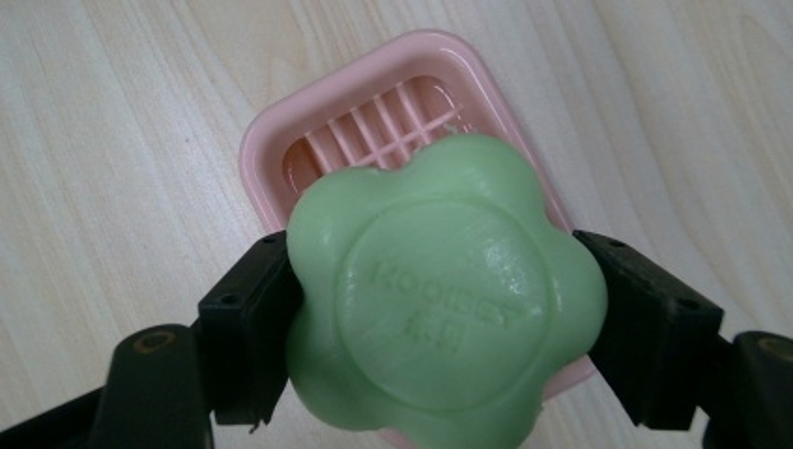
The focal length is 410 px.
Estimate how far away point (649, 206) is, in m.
0.15
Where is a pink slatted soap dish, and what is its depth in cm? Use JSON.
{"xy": [374, 122], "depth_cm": 14.3}
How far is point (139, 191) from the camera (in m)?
0.16
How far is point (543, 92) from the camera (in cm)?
15.7
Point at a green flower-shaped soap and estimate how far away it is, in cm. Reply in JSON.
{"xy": [444, 302], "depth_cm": 6.9}
